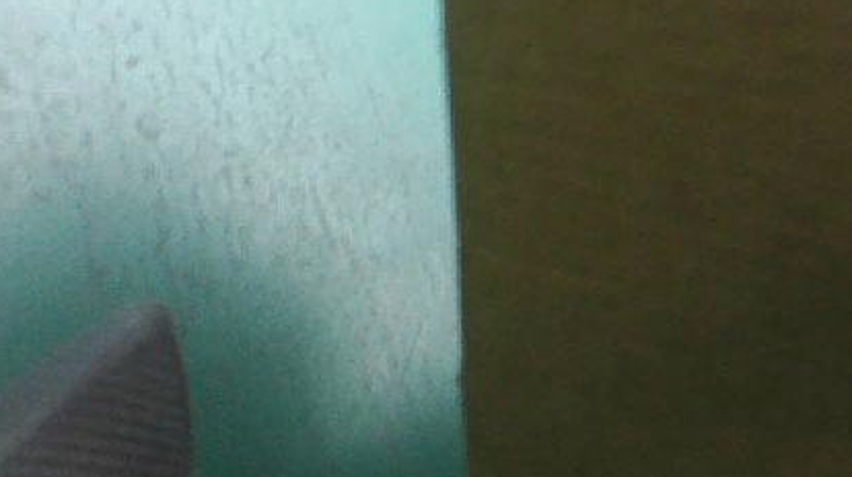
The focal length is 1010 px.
the teal-green cover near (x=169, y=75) left-right offset from the fingertips: 4.9 inches to the left.
the teal-green cover forward offset from the fingertips along the gripper's axis: 8.7 inches.
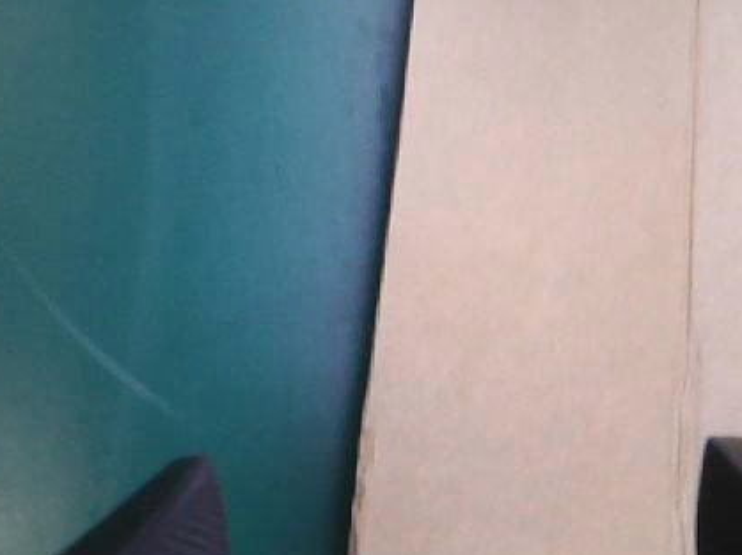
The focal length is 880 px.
the teal-green cover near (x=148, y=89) left-right offset from the fingertips: 3.2 inches to the left.
the teal-green cover forward offset from the fingertips along the gripper's axis: 5.5 inches.
